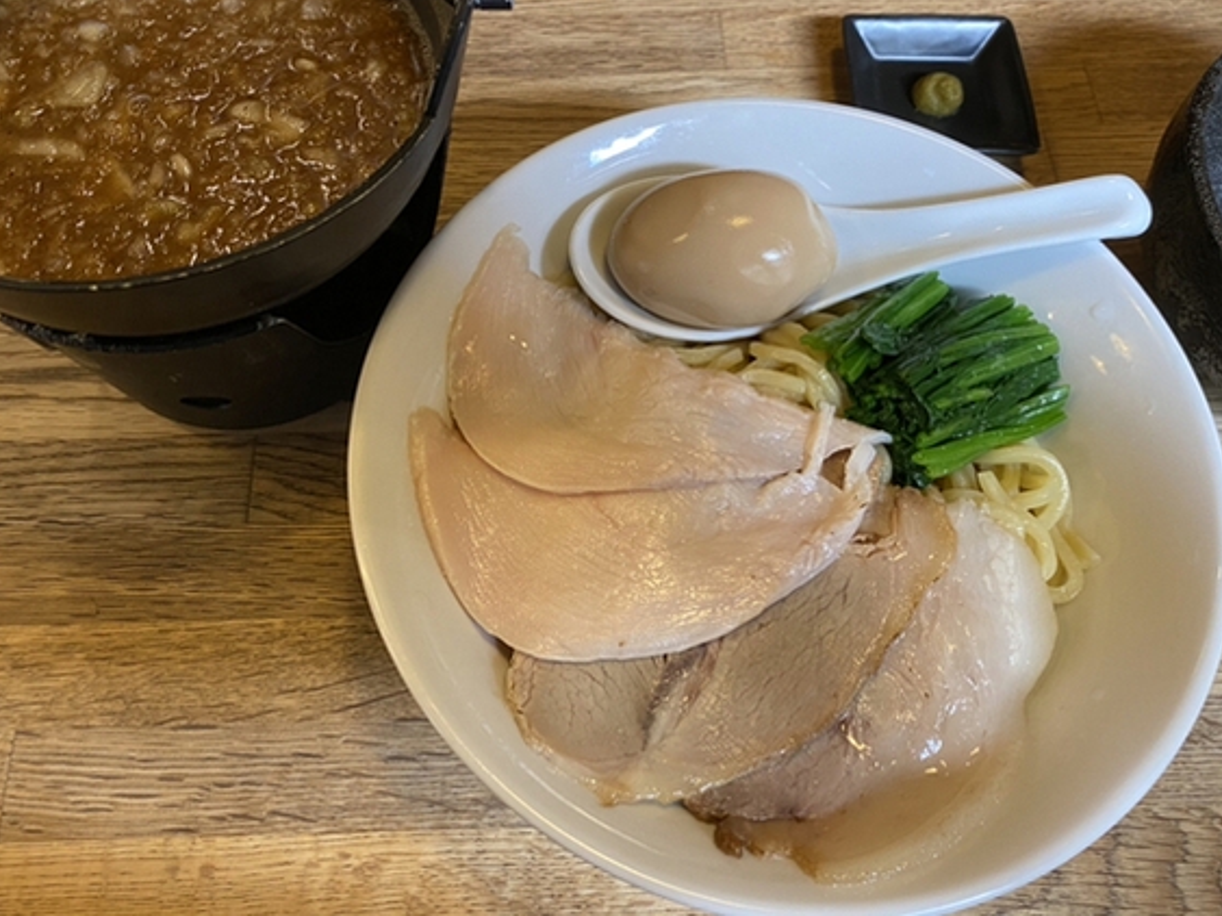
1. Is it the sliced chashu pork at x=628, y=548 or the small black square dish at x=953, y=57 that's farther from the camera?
the small black square dish
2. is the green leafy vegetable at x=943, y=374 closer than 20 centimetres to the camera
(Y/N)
N
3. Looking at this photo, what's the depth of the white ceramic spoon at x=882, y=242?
~40.7 centimetres
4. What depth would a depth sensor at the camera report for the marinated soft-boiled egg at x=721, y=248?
~38.7 centimetres
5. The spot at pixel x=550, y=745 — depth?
~34.3 centimetres
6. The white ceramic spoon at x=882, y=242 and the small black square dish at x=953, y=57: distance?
~12.4 centimetres
